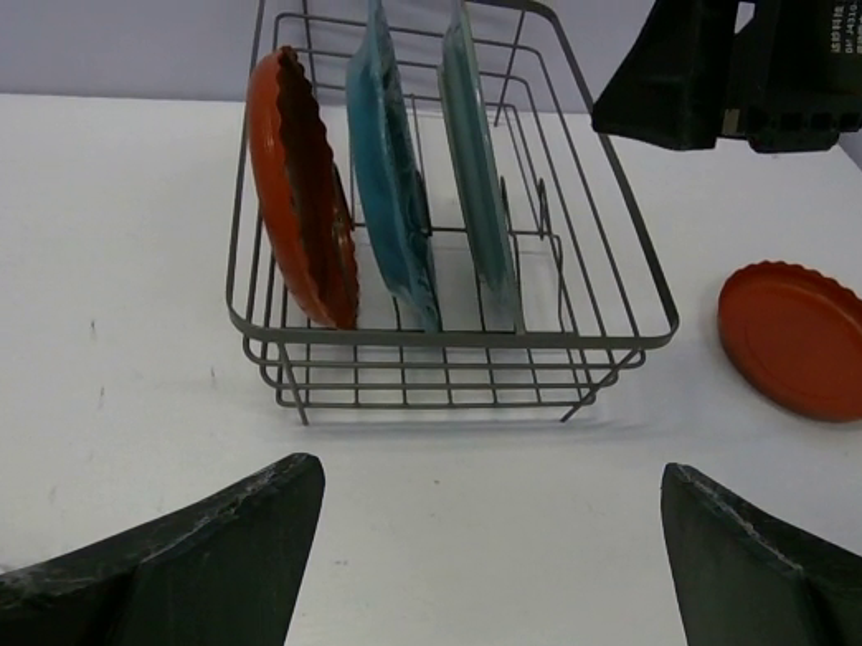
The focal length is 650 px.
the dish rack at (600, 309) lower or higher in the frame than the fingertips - higher
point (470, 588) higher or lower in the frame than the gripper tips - lower
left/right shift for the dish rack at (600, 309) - right by 2.9 in
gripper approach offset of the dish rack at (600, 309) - 12.4 in
